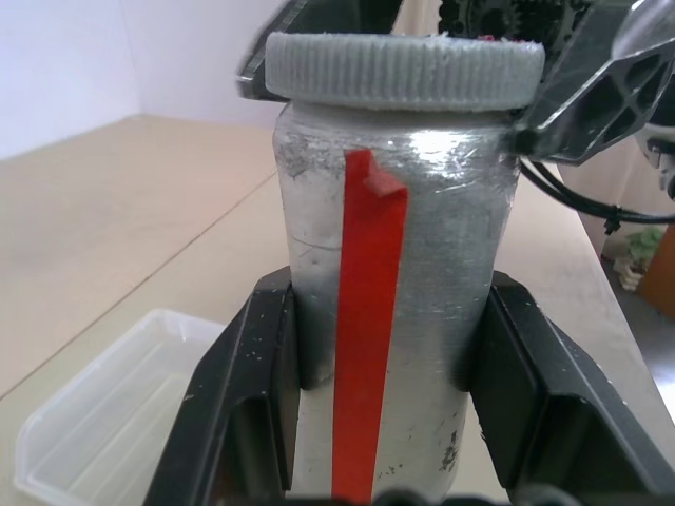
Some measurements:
Measured from the camera, the closer of the surface at 132,272 and the surface at 364,55 is the surface at 364,55.
Relative to the camera, the jar at 444,233 sits at a depth of 63 mm.
Measured point to point, the jar at 444,233 and the surface at 211,230 are 398 mm apart.
The camera is separated from the surface at 329,458 by 92 mm.
Out of the surface at 300,330 and the surface at 211,230, the one further from the camera is the surface at 211,230.
The depth of the surface at 615,336 is 295 mm.
